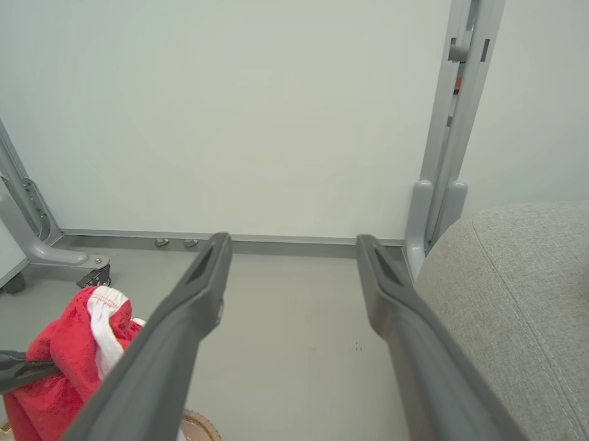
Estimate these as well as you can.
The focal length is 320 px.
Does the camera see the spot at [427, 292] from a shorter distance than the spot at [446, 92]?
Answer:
Yes
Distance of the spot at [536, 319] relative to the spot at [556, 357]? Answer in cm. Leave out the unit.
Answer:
3.3
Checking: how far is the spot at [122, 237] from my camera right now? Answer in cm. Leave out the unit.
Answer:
88.9
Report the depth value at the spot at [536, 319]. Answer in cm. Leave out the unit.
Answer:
24.6
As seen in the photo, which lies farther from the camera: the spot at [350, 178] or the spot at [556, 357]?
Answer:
spot at [350, 178]
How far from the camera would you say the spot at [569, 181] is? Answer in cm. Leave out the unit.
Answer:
60.3
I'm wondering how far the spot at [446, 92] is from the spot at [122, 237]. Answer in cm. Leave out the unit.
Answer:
88.2
